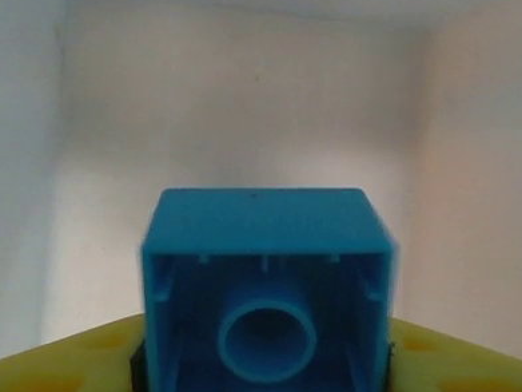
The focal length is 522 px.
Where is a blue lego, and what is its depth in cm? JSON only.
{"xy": [268, 292], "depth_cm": 7.0}
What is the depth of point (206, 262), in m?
0.074
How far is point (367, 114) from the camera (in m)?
0.145
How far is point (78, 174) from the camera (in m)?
0.138
